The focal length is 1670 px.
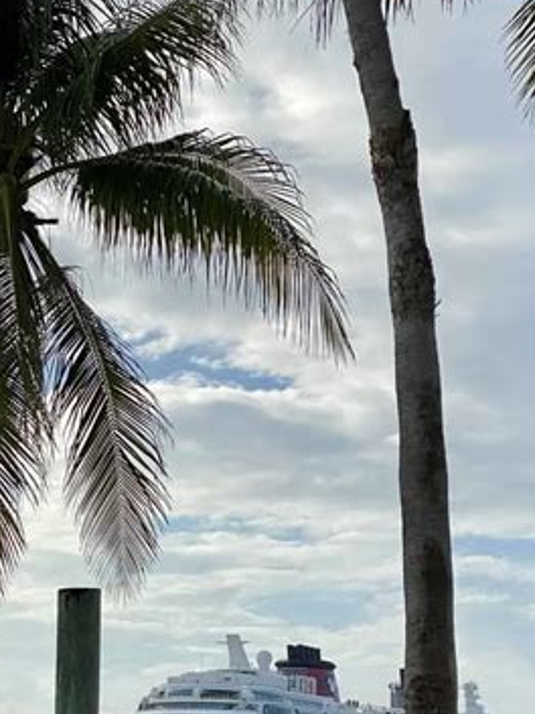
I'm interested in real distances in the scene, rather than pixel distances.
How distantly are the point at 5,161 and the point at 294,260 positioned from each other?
254 cm

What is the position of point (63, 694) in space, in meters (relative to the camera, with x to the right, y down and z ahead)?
(-0.81, 1.34, 6.67)

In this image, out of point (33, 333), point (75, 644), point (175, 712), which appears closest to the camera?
point (75, 644)

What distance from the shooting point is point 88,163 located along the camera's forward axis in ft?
45.9

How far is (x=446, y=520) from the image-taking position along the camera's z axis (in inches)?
354

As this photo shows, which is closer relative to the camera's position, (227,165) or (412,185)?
(412,185)

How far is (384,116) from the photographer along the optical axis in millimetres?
9730

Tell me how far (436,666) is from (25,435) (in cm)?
652

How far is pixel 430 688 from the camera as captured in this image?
28.5ft

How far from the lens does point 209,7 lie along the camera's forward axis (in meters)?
14.4

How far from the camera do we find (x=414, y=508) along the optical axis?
8967mm

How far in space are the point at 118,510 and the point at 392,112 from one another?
213 inches

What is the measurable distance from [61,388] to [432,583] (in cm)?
607

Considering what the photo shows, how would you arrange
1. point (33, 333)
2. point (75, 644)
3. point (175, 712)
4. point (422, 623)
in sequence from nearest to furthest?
point (75, 644)
point (422, 623)
point (33, 333)
point (175, 712)

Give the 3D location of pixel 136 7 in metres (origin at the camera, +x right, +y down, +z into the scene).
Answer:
(-1.12, -2.99, 14.46)

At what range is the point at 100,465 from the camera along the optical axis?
14.1 m

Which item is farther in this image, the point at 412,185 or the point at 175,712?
the point at 175,712

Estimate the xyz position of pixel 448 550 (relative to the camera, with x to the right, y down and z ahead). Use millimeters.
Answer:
(968, 1034, 8891)

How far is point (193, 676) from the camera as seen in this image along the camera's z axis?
4465 centimetres

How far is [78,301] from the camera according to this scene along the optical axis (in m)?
14.2

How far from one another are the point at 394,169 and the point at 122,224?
485 centimetres

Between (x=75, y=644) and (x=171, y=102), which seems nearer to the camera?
(x=75, y=644)

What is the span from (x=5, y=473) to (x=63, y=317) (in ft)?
6.61
